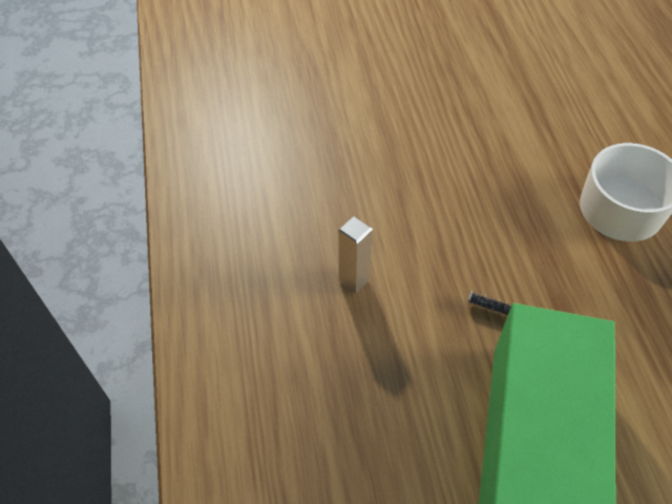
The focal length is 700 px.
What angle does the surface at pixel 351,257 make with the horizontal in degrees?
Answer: ~90°
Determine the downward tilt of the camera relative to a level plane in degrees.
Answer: ~55°
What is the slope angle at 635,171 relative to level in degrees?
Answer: ~87°
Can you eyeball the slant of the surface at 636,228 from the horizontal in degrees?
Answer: ~87°
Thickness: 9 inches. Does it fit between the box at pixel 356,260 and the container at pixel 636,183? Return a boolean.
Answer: false
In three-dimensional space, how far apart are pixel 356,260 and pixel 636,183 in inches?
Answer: ~8 inches
